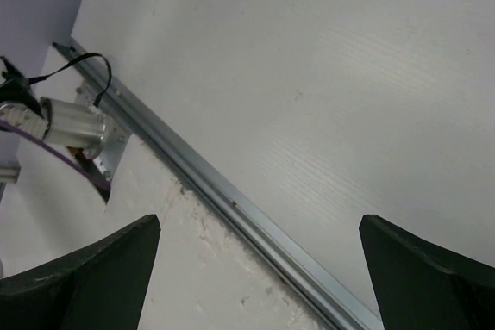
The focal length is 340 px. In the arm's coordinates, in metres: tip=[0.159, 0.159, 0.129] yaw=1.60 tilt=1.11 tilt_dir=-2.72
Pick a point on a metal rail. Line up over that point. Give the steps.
Metal rail: at (355, 325)
Spot straight below the gripper: (373, 218)
Gap right in the picture ≈ -0.019 m
Gap up in the picture ≈ -0.082 m
Picture right, in the arm's axes = (cos(yaw), sin(yaw)) = (cos(1.60), sin(1.60)) = (-0.029, 1.000)
Picture up, in the arm's axes = (-sin(yaw), cos(yaw)) = (-1.000, -0.029)
Move = gap right · picture right + gap up · picture up = -0.019 · (-0.029, 1.000) + (-0.082) · (-1.000, -0.029) = (0.083, -0.017) m
Goal = tip + move = (0.159, 0.159) + (0.083, -0.017) = (0.242, 0.142) m
Distance to move = √(0.083² + (-0.017)²) = 0.085 m
Already lined up (within 0.02 m)? 0.085 ≥ 0.02, so no
